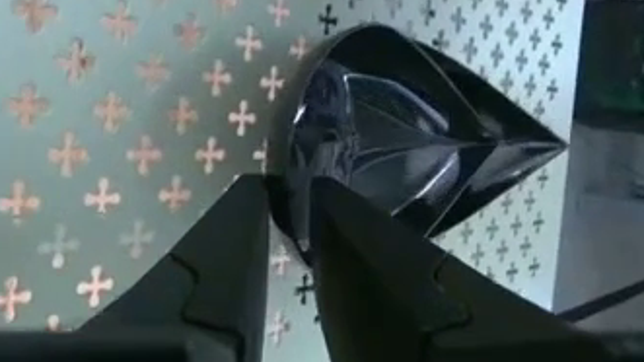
* **the black teardrop mini plate seen at (413, 137) L-R distance from jaws:** 2.8 centimetres to the right
* **the black teardrop mini plate seen at (413, 137) distance to camera:** 13.6 centimetres
